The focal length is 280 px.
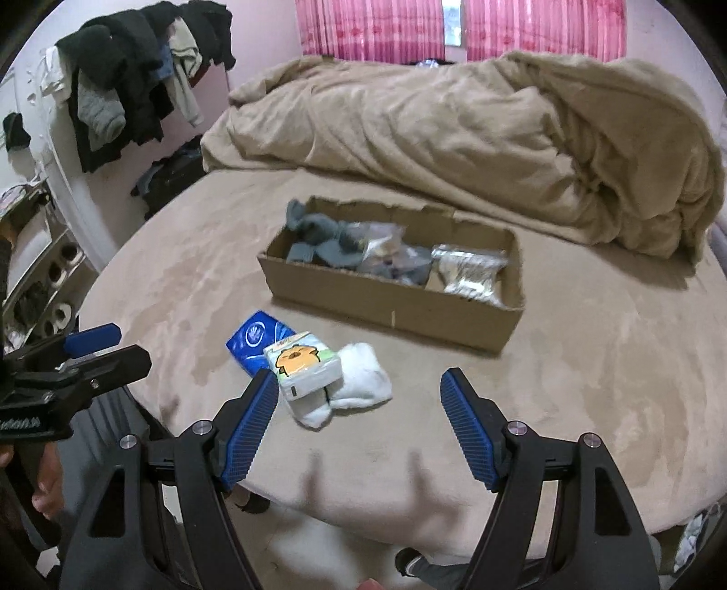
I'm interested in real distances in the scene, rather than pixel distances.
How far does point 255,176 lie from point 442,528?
0.673 meters

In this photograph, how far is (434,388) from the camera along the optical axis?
0.234 m

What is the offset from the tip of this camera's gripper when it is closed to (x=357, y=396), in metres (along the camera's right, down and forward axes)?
(-0.003, 0.043, 0.086)

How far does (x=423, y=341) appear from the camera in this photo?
0.862ft

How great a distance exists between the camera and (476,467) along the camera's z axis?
7.1 centimetres

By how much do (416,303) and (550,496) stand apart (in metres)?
0.222

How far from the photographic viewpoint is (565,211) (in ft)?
1.145

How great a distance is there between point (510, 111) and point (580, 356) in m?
0.356

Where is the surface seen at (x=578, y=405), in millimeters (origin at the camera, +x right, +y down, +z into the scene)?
(218, 108, 200)

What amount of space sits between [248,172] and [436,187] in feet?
1.422

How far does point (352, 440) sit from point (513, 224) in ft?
1.279

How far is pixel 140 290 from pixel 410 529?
46.8 cm

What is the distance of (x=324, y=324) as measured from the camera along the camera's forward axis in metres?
0.285

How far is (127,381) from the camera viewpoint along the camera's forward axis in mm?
106

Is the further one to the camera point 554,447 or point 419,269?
point 419,269

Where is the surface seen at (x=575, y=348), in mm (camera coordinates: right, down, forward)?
(242, 57, 240)

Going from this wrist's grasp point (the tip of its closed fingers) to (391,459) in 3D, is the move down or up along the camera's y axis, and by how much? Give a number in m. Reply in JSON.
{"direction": "down", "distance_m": 0.096}

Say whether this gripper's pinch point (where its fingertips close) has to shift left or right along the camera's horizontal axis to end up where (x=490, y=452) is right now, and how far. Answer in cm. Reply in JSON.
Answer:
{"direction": "right", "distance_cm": 3.7}

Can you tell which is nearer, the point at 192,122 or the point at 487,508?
the point at 487,508

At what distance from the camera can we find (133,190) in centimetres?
115.6

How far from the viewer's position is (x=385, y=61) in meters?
1.874

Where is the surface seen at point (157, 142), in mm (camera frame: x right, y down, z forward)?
(-1212, -933, 1161)

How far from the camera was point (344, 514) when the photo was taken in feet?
0.590

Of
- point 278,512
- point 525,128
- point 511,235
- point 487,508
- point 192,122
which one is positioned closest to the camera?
point 487,508

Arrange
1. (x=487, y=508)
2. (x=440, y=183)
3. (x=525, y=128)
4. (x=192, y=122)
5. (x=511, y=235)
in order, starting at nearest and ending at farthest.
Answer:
(x=487, y=508)
(x=511, y=235)
(x=525, y=128)
(x=440, y=183)
(x=192, y=122)

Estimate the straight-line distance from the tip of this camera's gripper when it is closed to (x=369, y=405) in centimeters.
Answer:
11.7

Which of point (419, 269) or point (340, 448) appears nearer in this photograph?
point (340, 448)
